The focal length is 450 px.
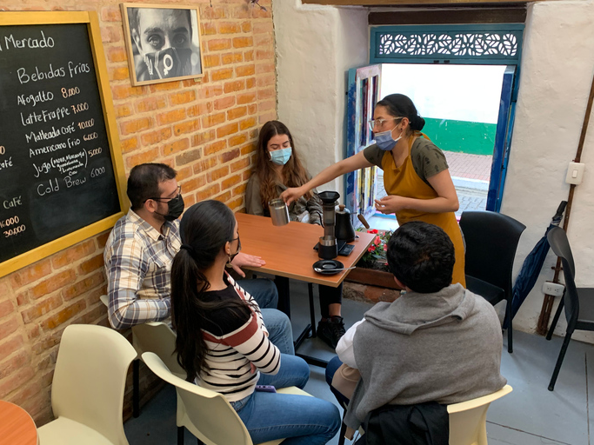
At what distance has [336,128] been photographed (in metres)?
3.28

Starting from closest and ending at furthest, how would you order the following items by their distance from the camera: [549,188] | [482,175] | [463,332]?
1. [463,332]
2. [549,188]
3. [482,175]

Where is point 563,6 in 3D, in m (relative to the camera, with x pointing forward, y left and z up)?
(2.40, -1.44, 1.16)

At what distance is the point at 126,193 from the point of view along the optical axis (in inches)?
88.1

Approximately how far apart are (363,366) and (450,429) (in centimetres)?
33

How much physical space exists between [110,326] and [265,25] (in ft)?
7.27

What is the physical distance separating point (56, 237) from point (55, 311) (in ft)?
1.06

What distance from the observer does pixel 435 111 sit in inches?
235

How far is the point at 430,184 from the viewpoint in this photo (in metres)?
2.20

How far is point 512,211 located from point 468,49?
1.14 meters

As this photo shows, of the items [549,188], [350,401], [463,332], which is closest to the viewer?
[463,332]

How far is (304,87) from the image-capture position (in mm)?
3295

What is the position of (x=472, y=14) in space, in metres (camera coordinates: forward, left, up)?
(2.95, -1.16, 1.37)

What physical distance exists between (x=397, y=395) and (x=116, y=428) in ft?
3.24

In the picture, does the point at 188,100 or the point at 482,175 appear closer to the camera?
the point at 188,100

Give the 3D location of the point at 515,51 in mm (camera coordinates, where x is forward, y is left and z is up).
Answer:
(2886, -1413, 1106)

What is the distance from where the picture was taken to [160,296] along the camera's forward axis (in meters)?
2.15

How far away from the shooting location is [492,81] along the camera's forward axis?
5439mm

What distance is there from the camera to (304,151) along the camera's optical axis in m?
3.43

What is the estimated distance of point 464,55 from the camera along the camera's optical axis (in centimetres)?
306

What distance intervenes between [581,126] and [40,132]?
2750 mm

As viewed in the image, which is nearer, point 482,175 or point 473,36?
point 473,36
